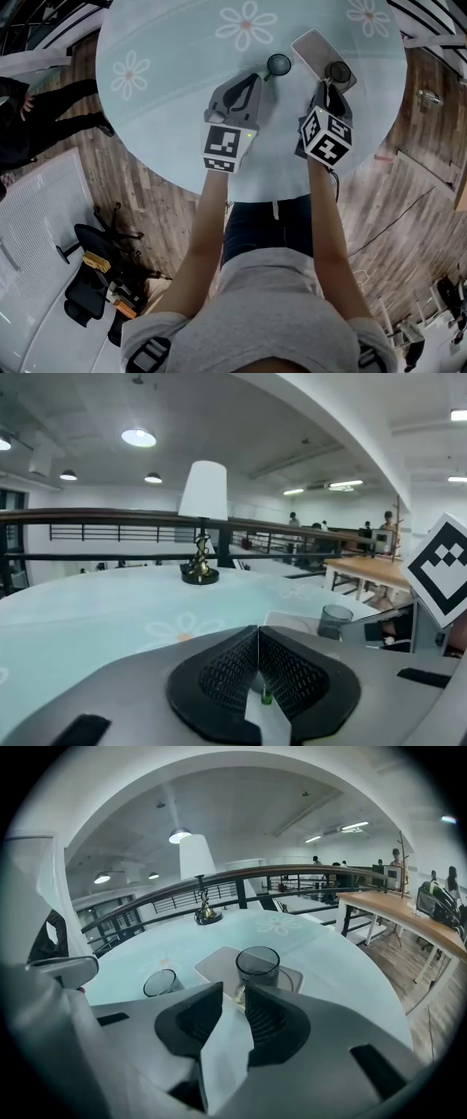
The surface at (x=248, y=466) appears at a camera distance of 4.62 m.
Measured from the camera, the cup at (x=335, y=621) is 0.21 m away.
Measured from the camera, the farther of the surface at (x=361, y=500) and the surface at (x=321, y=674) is the surface at (x=361, y=500).
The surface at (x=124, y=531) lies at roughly 4.43 m from the camera.
